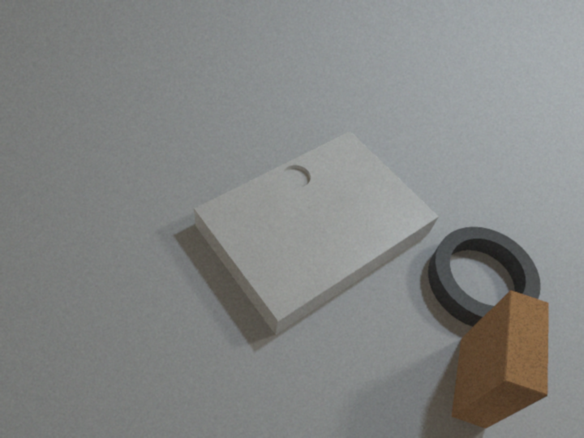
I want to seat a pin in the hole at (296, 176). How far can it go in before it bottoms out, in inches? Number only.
0.2
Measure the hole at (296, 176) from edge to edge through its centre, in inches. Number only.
1.2
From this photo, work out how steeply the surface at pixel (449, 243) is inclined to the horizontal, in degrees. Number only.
0
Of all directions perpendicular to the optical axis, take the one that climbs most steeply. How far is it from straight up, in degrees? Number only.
55
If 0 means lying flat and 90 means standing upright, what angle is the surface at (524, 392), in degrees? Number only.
89
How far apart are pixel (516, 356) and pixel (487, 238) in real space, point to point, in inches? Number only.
7.1
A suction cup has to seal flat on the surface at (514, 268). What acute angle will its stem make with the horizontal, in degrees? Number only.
0
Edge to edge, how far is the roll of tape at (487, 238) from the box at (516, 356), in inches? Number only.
0.7
